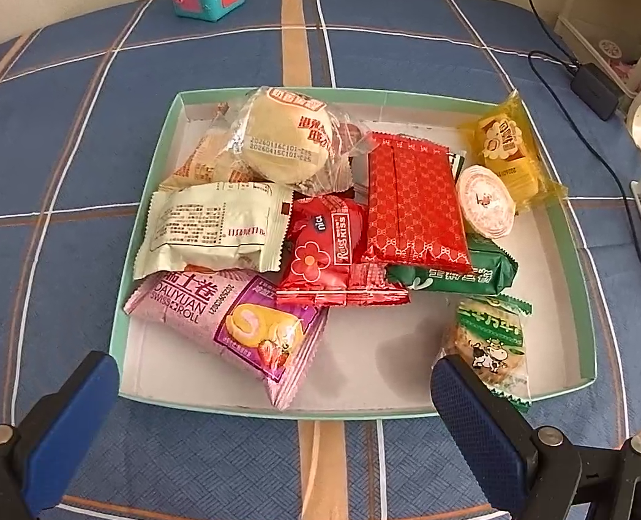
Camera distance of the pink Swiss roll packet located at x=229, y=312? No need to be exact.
About 18 centimeters.
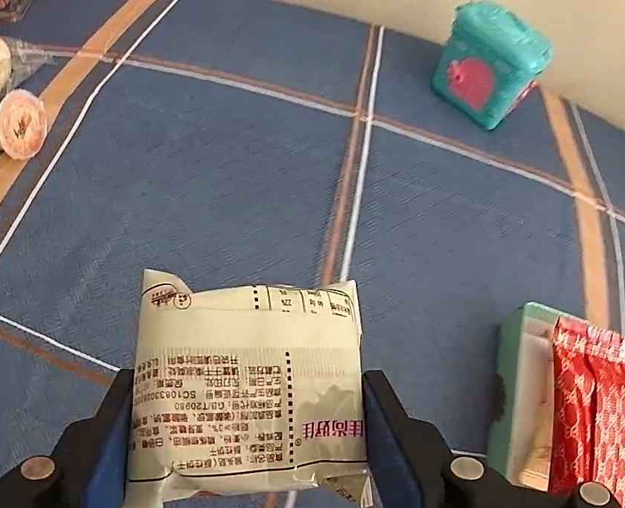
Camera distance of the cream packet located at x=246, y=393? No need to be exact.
About 10 centimeters.
